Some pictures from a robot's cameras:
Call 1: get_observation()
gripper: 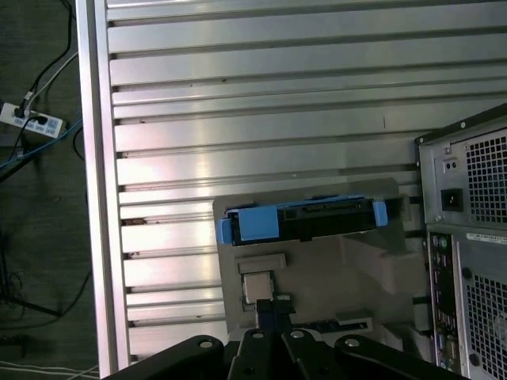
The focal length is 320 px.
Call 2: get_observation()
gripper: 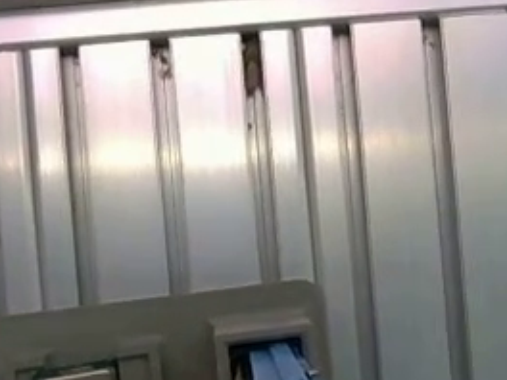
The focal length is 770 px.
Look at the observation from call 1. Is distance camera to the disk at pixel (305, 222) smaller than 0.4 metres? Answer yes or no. Yes.
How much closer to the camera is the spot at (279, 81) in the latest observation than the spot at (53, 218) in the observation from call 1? 0.857 metres.
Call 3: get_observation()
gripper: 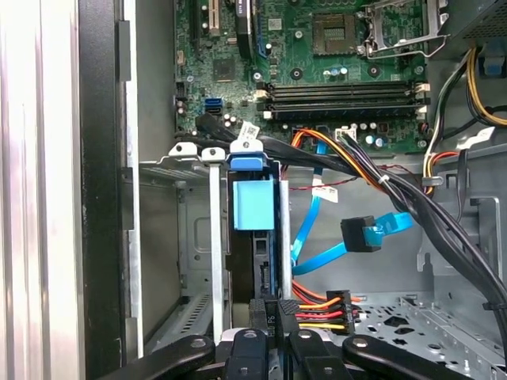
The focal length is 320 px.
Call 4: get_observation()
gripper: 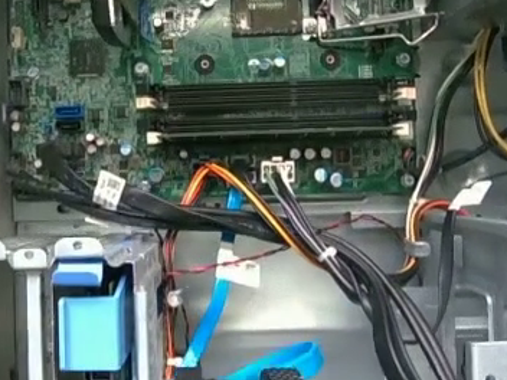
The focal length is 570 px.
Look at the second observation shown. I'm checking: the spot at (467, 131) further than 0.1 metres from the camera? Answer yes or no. Yes.
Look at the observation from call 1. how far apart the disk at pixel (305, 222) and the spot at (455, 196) About 0.210 metres.
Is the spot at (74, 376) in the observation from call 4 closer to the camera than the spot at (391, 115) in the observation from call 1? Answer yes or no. Yes.
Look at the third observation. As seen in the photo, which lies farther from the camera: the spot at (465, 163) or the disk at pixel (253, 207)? The spot at (465, 163).
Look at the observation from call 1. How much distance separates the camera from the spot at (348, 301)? About 0.362 metres.
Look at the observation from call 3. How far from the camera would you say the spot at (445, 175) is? About 0.264 metres.
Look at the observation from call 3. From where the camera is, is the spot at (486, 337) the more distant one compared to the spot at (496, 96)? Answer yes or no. No.
